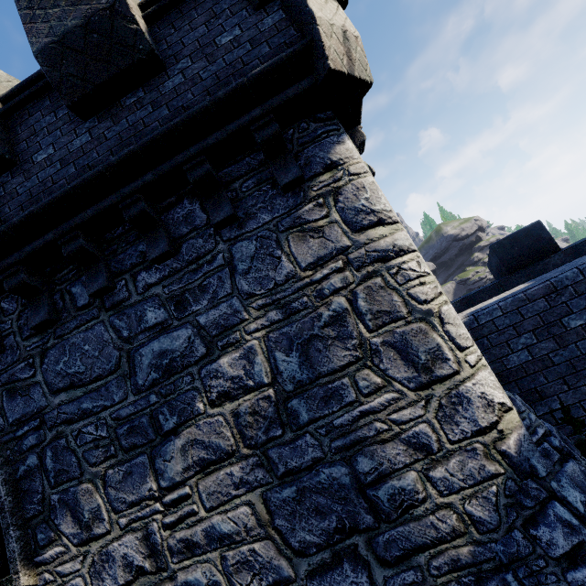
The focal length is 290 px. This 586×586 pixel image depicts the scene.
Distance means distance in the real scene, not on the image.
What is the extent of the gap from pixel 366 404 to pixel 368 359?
51 centimetres

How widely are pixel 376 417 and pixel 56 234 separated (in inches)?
186

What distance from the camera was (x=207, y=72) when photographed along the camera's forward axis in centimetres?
375

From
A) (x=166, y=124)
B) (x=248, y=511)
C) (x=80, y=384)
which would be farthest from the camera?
(x=80, y=384)

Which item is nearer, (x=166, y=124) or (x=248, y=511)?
(x=248, y=511)

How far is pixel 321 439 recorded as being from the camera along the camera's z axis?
3.40 meters

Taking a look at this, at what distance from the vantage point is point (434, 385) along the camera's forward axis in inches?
129

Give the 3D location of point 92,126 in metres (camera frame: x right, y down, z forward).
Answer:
(-2.71, -2.25, 3.97)

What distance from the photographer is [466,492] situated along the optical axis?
3.08 metres

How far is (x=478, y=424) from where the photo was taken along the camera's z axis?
10.3ft

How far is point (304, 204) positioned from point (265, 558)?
13.9 feet

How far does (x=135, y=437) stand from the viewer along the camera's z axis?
3.81m

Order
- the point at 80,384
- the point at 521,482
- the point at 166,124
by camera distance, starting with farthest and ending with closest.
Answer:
the point at 80,384
the point at 166,124
the point at 521,482

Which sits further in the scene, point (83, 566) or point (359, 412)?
point (83, 566)

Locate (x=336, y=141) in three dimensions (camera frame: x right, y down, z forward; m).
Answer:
(0.58, -2.02, 3.90)

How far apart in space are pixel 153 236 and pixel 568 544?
220 inches

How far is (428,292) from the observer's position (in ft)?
11.3

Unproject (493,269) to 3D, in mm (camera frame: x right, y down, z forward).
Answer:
(6145, -717, 9000)

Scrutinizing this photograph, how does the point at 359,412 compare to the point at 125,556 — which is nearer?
the point at 359,412

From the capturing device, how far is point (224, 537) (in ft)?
11.3

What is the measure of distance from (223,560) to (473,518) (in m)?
2.82

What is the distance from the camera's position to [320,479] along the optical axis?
3352mm

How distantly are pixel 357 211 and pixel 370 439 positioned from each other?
271 centimetres
